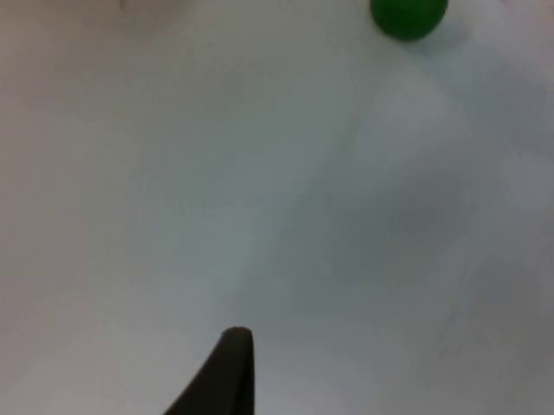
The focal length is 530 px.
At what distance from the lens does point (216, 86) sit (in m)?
0.309

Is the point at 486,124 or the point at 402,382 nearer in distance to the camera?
the point at 402,382

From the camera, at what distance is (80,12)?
1.055 feet

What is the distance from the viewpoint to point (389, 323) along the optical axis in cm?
27.3

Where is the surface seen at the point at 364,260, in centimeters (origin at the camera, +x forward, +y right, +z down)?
(28.2, 4.8, 2.0)

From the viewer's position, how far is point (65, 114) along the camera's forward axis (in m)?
0.304

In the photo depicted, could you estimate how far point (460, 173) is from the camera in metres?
0.295

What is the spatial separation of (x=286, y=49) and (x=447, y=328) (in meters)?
0.183

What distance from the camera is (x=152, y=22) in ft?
1.048

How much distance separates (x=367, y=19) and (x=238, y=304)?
187 mm

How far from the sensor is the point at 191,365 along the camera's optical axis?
268mm

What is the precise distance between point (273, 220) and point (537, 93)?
170 millimetres

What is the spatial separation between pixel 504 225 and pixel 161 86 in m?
0.207

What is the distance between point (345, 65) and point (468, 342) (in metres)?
0.170

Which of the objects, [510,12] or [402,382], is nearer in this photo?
[402,382]

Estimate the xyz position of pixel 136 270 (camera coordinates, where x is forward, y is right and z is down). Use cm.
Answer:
(28.1, -7.4, 2.5)

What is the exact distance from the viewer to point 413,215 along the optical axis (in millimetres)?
289

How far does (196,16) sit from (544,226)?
23.3cm

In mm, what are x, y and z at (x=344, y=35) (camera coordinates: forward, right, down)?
(318, 41, -112)

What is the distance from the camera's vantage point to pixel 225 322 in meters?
0.273

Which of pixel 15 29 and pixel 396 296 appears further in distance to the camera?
pixel 15 29
